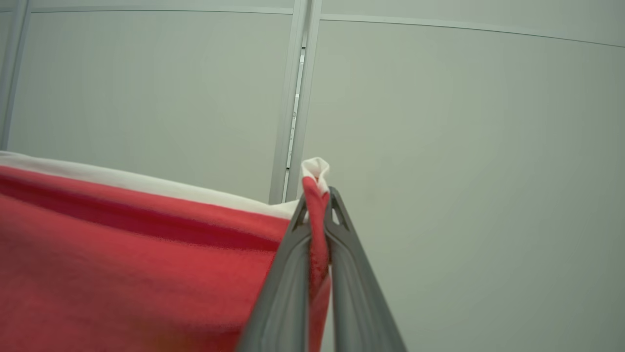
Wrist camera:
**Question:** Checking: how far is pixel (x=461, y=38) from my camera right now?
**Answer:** Looks like 21.8 inches.

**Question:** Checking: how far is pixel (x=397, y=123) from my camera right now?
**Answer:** Looks like 24.5 inches.

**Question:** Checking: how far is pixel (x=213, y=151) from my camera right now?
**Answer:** Looks like 27.3 inches.

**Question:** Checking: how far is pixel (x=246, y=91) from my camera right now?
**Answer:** Looks like 26.9 inches.

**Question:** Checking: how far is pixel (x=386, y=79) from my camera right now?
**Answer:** Looks like 23.6 inches.

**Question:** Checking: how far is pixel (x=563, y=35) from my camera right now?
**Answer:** Looks like 19.8 inches.

